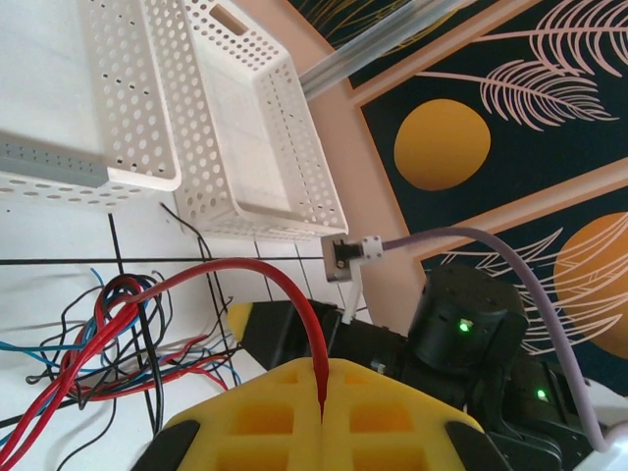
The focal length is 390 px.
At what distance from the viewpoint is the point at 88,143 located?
0.342m

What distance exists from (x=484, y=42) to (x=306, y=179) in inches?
17.09

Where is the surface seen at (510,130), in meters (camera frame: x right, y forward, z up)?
(0.355, 0.689, 0.193)

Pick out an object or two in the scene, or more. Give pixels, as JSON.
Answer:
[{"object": "red cable", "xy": [245, 263]}]

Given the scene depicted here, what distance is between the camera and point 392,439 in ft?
0.196

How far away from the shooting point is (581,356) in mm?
630

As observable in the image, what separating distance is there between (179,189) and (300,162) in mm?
256

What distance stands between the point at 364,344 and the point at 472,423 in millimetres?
245

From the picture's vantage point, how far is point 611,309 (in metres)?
0.613

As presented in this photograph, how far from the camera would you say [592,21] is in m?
0.631

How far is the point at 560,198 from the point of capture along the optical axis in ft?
2.131

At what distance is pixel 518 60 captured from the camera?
68.3cm

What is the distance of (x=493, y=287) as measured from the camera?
27.1 centimetres

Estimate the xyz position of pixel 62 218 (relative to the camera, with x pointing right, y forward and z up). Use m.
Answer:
(-0.195, 0.300, 0.015)

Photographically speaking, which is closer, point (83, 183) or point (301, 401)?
point (301, 401)

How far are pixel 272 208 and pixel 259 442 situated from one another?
1.709ft

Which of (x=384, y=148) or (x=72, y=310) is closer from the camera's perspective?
(x=72, y=310)

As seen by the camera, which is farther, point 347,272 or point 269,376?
point 347,272
